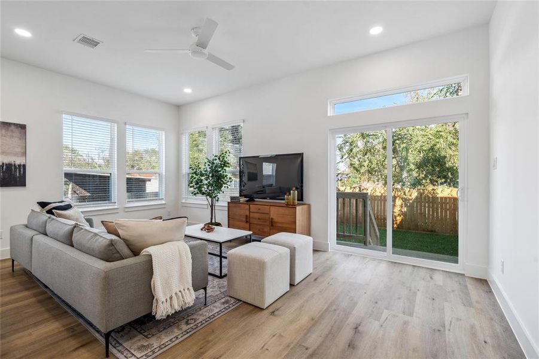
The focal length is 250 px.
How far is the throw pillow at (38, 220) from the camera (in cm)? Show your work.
Endpoints: (26, 218), (46, 224)
True span ≈ 21.7 cm
Span in pixels = √((46 - 26)² + (224 - 218)²) = 21 px
Distance from the camera = focal length · true span / span in pixels = 250 · 21.7 / 21 = 258.3 cm
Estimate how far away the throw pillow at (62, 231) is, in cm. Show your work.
Endpoints: (46, 226), (72, 234)
True span ≈ 24.5 cm
Span in pixels = √((72 - 46)² + (234 - 226)²) = 27 px
Distance from the camera = focal length · true span / span in pixels = 250 · 24.5 / 27 = 226.9 cm
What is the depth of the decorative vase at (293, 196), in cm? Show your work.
Endpoints: (293, 187), (294, 205)
True span ≈ 29.5 cm
Span in pixels = √((294 - 293)² + (205 - 187)²) = 18 px
Distance from the camera = focal length · true span / span in pixels = 250 · 29.5 / 18 = 409.7 cm
